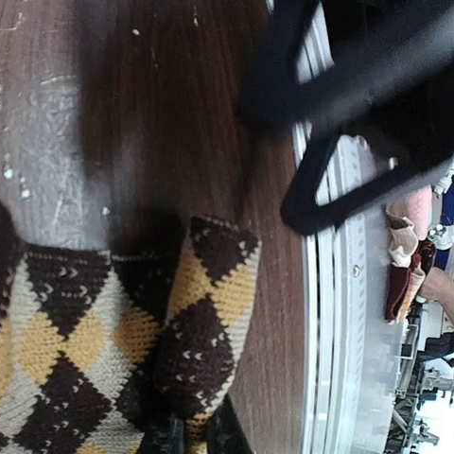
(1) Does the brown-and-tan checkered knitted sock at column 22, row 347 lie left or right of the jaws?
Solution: Hmm, left.
